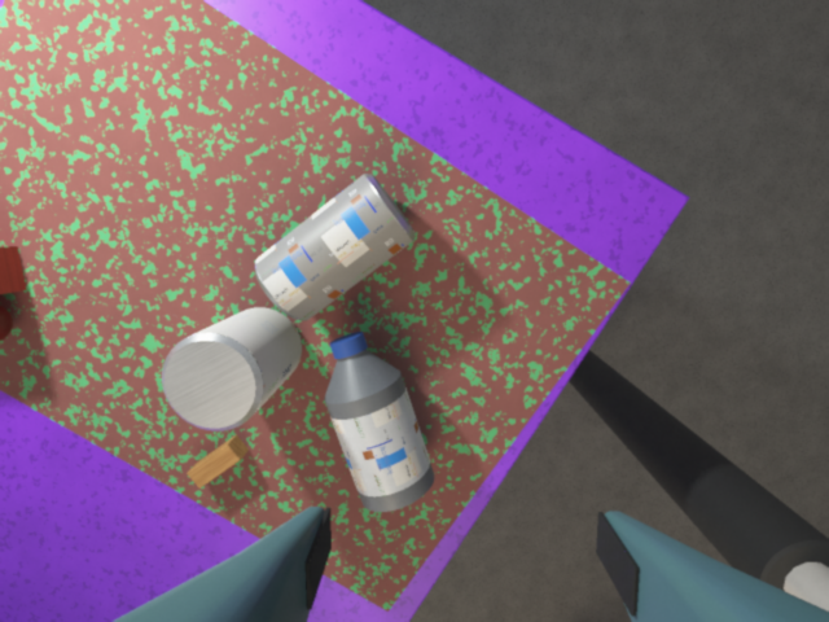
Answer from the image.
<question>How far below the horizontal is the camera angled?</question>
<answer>79 degrees</answer>
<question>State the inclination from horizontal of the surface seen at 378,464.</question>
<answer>1 degree</answer>
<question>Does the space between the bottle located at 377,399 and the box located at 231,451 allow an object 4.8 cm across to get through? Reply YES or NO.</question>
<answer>YES</answer>
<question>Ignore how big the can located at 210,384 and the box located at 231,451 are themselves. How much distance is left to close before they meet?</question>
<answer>6.0 cm</answer>
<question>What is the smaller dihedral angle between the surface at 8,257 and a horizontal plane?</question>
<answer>90 degrees</answer>
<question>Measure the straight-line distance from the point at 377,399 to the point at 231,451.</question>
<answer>16.7 cm</answer>
